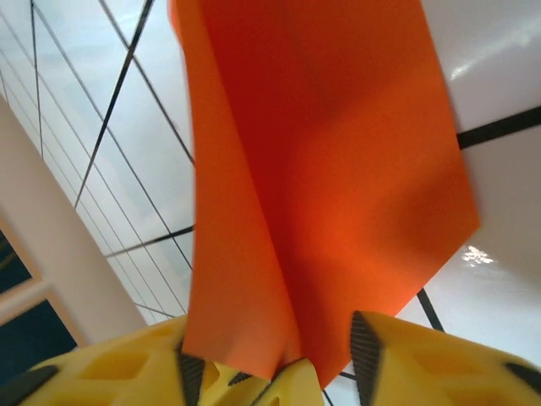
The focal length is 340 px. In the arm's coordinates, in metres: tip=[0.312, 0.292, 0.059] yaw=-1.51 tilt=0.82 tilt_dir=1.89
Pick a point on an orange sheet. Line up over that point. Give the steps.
Orange sheet: at (335, 202)
Going straight down, the gripper lands at: (354, 260)
Offset right in the picture ≈ -0.011 m
Offset up in the picture ≈ 0.019 m
Picture right, in the arm's axes = (cos(yaw), sin(yaw)) = (cos(-1.51), sin(-1.51)) = (0.061, -0.998)
Picture up, in the arm's axes = (-sin(yaw), cos(yaw)) = (0.998, 0.061)
Move = offset right × picture right + offset up × picture up = -0.011 × (0.061, -0.998) + 0.019 × (0.998, 0.061) = (0.018, 0.012) m
Goal = tip + move = (0.312, 0.292) + (0.018, 0.012) = (0.330, 0.304) m
Length of the move = √(0.018² + 0.012²) = 0.022 m
Already lined up (within 0.02 m)? 0.022 ≥ 0.02, so no
